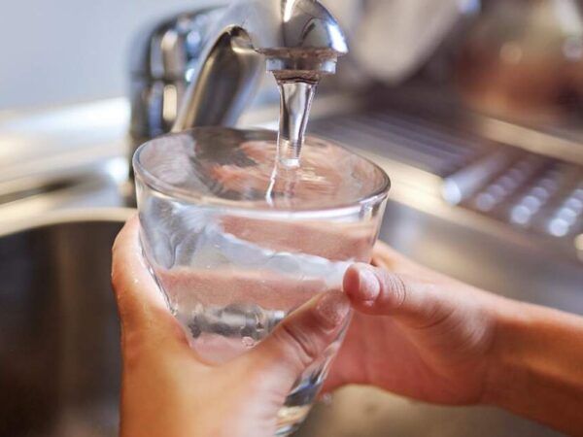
Question: Would you say the clear glass tumbler sits under 20 cm away from the camera? (Y/N)
Answer: N

Question: Would you say the glass rim sits under 83 cm away from the camera? (Y/N)
Answer: Y

Question: Would you say point (263,217) sits under 18 cm away from the camera? (Y/N)
Answer: N

Question: Would you say point (54,292) sits under 80 cm away from the camera? (Y/N)
Answer: Y

Question: Would you say point (195,285) sits under 73 cm away from the camera? (Y/N)
Answer: Y

